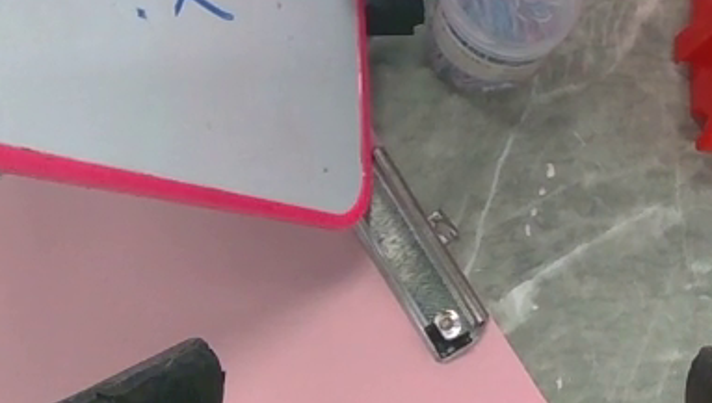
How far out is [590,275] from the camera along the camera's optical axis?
360mm

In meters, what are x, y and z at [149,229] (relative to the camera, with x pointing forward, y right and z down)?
(0.347, -0.083, 0.012)

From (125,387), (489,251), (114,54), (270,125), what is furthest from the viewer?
(489,251)

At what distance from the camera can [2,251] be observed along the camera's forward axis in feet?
1.12

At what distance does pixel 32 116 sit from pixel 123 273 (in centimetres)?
14.5

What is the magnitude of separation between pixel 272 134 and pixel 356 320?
0.324 ft

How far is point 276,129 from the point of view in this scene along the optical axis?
28.7 cm

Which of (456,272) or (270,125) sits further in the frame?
(456,272)

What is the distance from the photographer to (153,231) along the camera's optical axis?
1.137 feet

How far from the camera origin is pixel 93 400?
0.11 metres

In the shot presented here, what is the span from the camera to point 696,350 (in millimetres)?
356

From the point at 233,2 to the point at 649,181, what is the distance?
8.29 inches

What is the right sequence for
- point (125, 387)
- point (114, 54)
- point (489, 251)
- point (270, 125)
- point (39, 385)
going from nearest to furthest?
point (125, 387)
point (114, 54)
point (270, 125)
point (39, 385)
point (489, 251)

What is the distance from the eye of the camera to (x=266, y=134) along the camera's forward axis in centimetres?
28.2

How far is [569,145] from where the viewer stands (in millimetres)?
372

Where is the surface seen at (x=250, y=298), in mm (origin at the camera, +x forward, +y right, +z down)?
(344, -43, 41)

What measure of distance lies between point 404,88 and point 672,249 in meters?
0.15

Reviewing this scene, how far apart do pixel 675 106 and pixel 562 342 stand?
0.13m

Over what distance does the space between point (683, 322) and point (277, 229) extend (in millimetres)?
191

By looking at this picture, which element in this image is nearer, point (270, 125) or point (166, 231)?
point (270, 125)

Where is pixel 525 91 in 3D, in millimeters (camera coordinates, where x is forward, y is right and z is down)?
(376, 80, -52)

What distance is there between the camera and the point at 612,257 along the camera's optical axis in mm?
362
